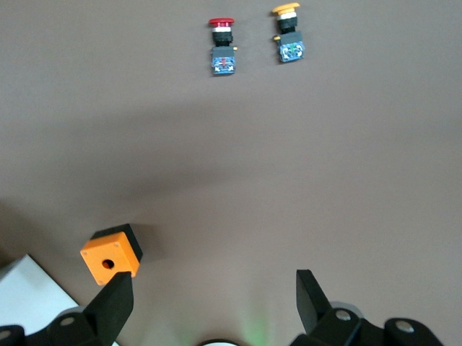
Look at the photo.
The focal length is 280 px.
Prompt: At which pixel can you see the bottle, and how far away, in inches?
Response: I can't answer that: there isn't a bottle in the photo.

Prompt: Would you say the orange box near (110, 251) is left or right of the gripper?
Response: Left

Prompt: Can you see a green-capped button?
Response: Nope

Prompt: Give the lateral move that would center the gripper on the orange-capped button near (288, 32). (in inches)
Response: Right 3.8 in

